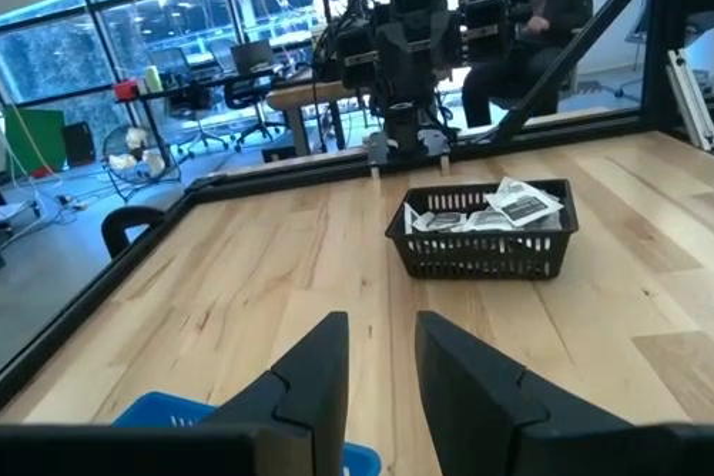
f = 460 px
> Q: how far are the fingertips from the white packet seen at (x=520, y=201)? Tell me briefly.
369 mm away.
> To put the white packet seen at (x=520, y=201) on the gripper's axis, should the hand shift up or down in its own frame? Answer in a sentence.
You'd move down.
